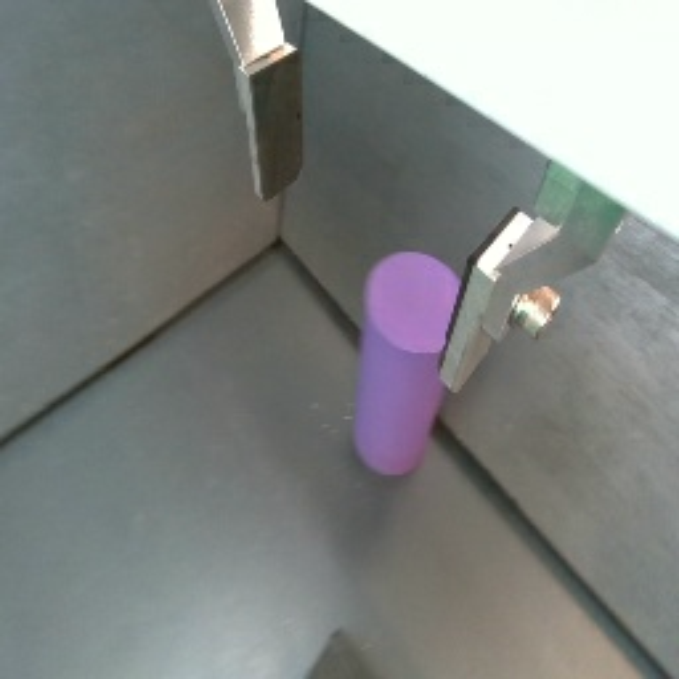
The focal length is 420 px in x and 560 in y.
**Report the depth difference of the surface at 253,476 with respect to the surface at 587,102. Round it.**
20 cm

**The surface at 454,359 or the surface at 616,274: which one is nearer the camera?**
the surface at 454,359

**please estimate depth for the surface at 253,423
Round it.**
28 cm

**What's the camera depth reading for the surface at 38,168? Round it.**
26 cm

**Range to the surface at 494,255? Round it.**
11 cm

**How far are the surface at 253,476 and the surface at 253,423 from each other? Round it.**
3 cm

